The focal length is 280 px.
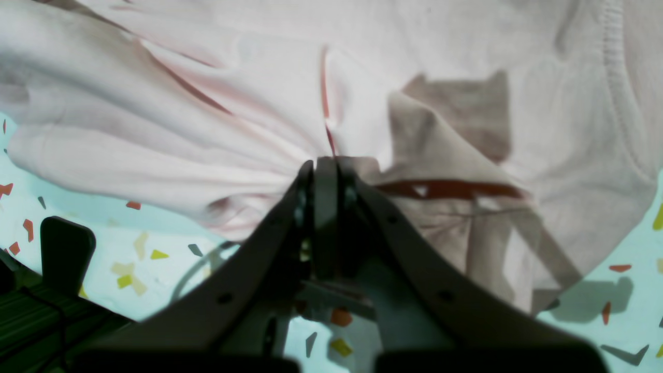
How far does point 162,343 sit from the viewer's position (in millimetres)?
47

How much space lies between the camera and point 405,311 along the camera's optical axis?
0.212 feet

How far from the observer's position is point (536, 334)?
0.048 meters

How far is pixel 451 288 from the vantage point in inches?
2.30

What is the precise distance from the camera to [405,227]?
0.079 m

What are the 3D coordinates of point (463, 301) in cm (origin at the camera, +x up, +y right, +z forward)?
(-2.2, 2.6, 5.5)

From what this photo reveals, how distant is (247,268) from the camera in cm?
6.6

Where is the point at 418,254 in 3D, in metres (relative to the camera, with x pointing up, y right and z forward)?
(-0.016, 0.021, 0.069)

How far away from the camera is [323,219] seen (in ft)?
0.298

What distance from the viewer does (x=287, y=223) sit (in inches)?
3.23

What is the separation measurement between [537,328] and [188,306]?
0.064 meters

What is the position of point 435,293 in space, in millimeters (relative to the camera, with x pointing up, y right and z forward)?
(-21, 21, 57)

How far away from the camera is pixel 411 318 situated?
62mm
